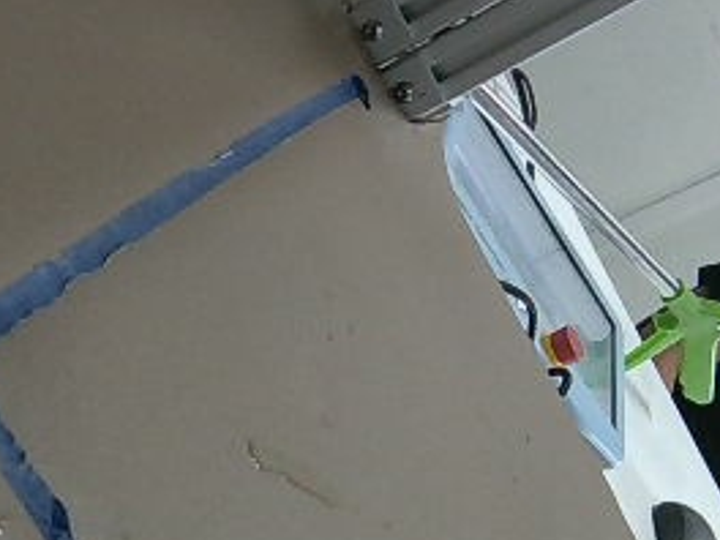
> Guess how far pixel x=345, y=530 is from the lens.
Approx. 16.2 inches
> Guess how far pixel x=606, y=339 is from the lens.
Approx. 43.9 inches
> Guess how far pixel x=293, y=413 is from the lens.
Approx. 16.2 inches
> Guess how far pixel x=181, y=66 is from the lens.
Approx. 17.6 inches
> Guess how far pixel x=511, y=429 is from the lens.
Approx. 23.2 inches
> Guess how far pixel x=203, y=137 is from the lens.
Approx. 17.3 inches
